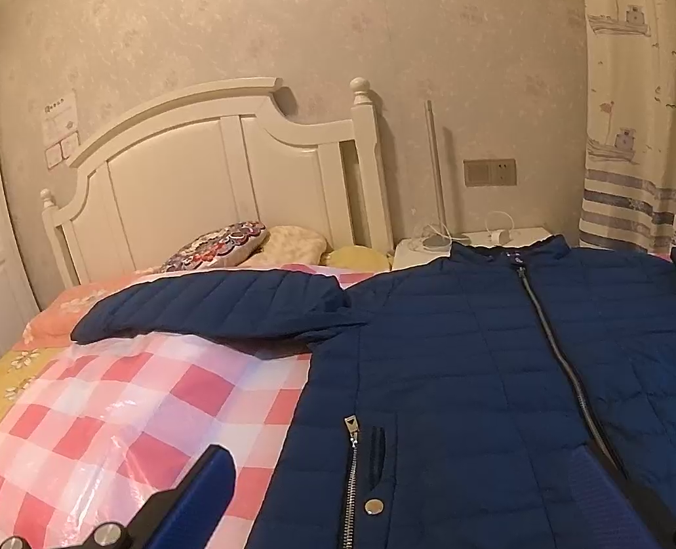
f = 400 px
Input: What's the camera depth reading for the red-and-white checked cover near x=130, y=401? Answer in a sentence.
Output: Measured from the camera, the red-and-white checked cover near x=130, y=401 is 38.0 centimetres away.
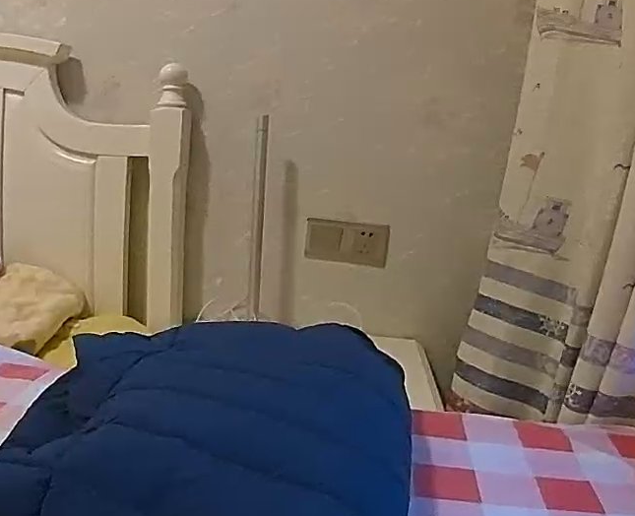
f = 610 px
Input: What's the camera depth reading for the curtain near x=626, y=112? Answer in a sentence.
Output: Measured from the camera, the curtain near x=626, y=112 is 74.7 centimetres away.
